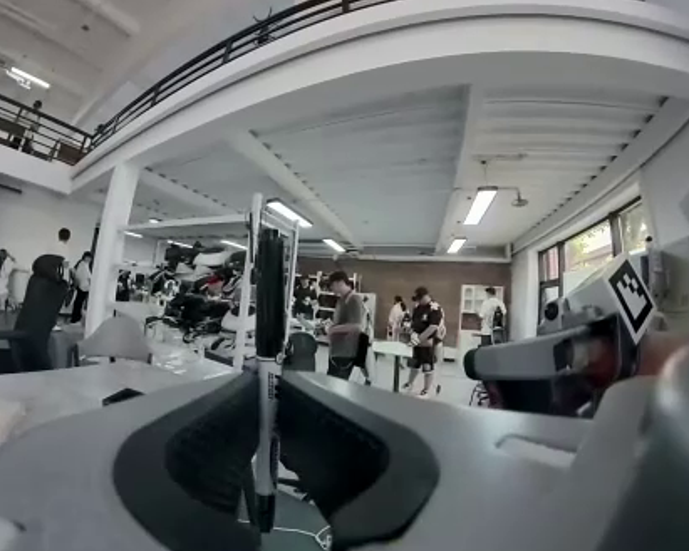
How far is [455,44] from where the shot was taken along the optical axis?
109.4 centimetres

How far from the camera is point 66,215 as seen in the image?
307.8cm

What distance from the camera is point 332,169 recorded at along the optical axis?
2998 millimetres

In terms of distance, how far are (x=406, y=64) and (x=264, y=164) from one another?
1.795 meters

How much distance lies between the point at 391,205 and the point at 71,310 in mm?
7047

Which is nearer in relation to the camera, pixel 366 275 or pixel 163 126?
pixel 163 126

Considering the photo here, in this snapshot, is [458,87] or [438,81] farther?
[458,87]

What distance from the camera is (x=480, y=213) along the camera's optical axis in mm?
3173

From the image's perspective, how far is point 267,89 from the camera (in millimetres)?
1424

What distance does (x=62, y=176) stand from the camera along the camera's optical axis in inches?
98.54

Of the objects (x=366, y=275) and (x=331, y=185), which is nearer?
(x=331, y=185)

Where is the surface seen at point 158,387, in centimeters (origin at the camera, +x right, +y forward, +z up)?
(-63.1, 71.1, -42.9)

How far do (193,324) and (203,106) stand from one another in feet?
5.959

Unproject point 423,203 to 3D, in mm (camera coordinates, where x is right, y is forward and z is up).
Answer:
(1239, 3904, 1076)

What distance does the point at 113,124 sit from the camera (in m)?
2.787

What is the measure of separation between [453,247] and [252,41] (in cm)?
472.6

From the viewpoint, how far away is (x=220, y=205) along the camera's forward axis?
167.03 inches
